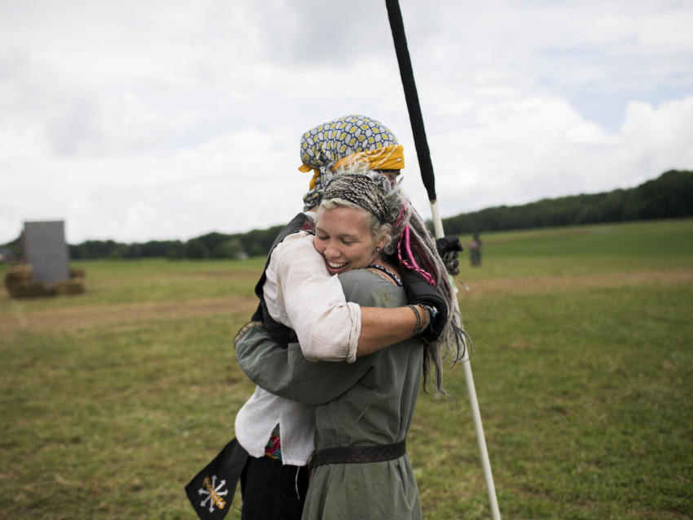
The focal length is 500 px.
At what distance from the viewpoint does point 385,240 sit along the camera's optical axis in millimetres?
1642

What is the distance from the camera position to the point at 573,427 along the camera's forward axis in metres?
5.25

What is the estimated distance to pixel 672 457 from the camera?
4.44 meters

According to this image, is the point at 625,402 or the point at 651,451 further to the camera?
the point at 625,402

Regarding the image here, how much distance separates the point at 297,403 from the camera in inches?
71.8

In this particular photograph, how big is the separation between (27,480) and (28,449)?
784 millimetres

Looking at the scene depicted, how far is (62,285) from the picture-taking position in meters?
22.1

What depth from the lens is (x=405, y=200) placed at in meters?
1.72

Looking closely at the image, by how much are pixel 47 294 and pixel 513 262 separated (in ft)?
87.4

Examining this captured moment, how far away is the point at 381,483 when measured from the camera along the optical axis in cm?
159

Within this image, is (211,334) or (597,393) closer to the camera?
(597,393)

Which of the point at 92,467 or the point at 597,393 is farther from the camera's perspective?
the point at 597,393

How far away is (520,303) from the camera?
1369 centimetres

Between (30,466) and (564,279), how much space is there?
62.8 feet

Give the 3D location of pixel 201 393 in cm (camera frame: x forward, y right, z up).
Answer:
(693, -202, -186)

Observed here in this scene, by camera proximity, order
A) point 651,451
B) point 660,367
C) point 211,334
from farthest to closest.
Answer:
point 211,334 > point 660,367 > point 651,451

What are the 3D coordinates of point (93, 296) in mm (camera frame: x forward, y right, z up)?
(21209, -10823, -1548)

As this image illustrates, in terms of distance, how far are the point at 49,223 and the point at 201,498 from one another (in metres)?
25.6

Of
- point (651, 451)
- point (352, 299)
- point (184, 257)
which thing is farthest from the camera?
point (184, 257)

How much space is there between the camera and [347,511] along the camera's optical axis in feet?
5.10

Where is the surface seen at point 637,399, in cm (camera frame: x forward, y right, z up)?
(598, 345, -165)

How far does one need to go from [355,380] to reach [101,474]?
13.5 ft

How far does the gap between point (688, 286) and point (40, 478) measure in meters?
17.2
